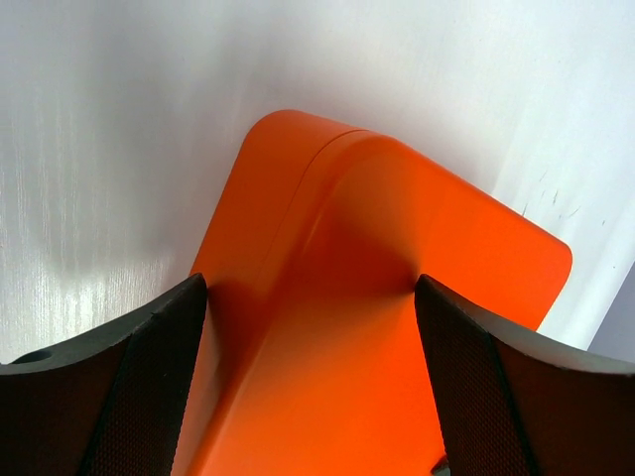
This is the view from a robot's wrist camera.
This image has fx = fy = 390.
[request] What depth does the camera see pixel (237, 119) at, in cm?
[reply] 15.2
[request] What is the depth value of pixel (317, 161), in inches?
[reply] 4.4
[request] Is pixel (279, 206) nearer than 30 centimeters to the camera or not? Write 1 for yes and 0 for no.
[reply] 1
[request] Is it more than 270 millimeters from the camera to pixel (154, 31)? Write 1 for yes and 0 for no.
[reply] 0
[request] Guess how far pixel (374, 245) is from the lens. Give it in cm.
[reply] 12.2
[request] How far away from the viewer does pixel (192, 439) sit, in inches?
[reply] 5.0
